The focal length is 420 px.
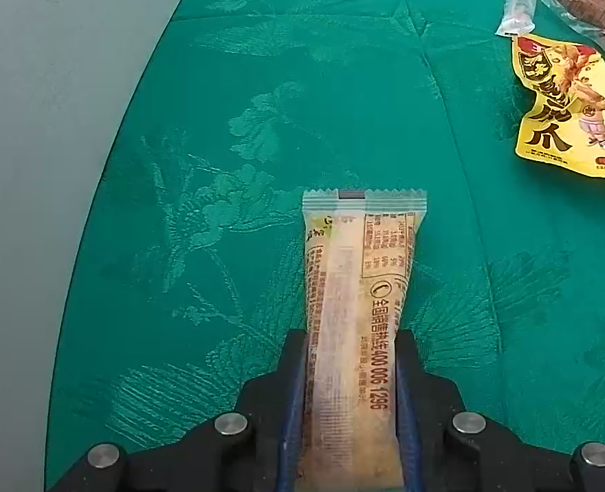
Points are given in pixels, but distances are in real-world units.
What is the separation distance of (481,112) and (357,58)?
73 millimetres

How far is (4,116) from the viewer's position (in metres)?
0.095

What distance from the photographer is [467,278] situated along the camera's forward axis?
0.474ft

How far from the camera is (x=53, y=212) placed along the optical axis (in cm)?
13.0

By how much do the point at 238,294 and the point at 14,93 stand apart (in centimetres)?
9.8

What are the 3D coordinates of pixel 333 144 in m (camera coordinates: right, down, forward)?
(0.013, -0.044, 0.178)

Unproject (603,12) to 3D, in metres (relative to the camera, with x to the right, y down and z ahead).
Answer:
(0.221, -0.177, 0.222)

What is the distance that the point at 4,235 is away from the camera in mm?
100

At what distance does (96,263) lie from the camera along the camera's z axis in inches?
5.77

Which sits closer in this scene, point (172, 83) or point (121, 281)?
point (121, 281)

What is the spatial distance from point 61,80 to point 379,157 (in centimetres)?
13.1

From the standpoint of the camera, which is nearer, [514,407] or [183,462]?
[183,462]

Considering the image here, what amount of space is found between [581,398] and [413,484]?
0.093m

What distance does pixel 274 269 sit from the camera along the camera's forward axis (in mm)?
147

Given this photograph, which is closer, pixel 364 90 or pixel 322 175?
pixel 322 175

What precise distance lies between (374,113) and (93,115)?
0.415 ft

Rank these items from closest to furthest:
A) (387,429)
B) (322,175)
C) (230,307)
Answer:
1. (387,429)
2. (230,307)
3. (322,175)

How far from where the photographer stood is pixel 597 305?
137 millimetres

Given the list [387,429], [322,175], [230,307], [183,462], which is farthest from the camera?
[322,175]

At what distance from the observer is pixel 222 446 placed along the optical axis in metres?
0.073

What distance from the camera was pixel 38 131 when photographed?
115 millimetres

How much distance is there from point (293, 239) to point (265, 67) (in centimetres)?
10.7

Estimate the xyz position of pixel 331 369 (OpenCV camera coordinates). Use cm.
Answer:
(0.8, 3.4, 11.2)
